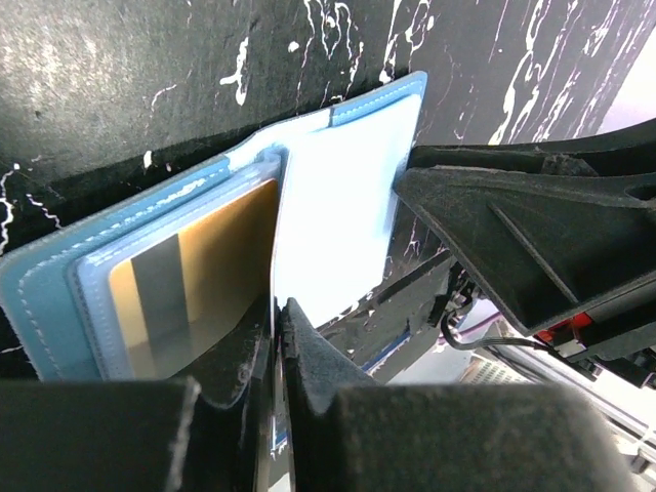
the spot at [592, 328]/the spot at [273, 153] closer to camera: the spot at [273, 153]
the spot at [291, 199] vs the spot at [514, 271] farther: the spot at [514, 271]
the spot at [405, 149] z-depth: 18.6 centimetres
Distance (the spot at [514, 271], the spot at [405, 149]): 6.5 centimetres
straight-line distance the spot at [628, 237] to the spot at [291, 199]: 11.9 centimetres
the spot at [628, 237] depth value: 16.5 centimetres
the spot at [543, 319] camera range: 18.3 centimetres
